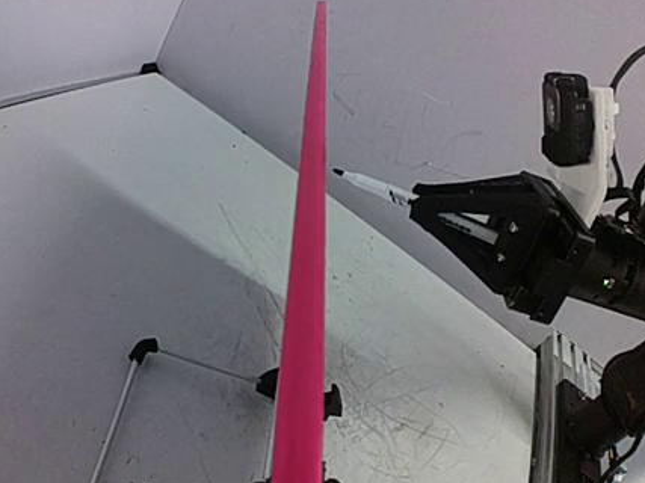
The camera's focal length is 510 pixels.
The estimated depth of the spot at pixel (x=579, y=447) from the camera is 52.0 centimeters.
Looking at the spot at pixel (x=435, y=464) and the spot at pixel (x=494, y=159), what sits nearer the lens is the spot at pixel (x=435, y=464).
Measured from the camera, the farther of the spot at pixel (x=360, y=317) and the spot at pixel (x=55, y=196) is the spot at pixel (x=360, y=317).
The spot at pixel (x=455, y=14) appears at a camera distance of 59.1 centimeters.
The camera is separated from the spot at pixel (x=138, y=385) by 34.8 centimeters.
A straight line from the spot at pixel (x=455, y=14) to the spot at pixel (x=138, y=385) would be 55.0 centimeters long.
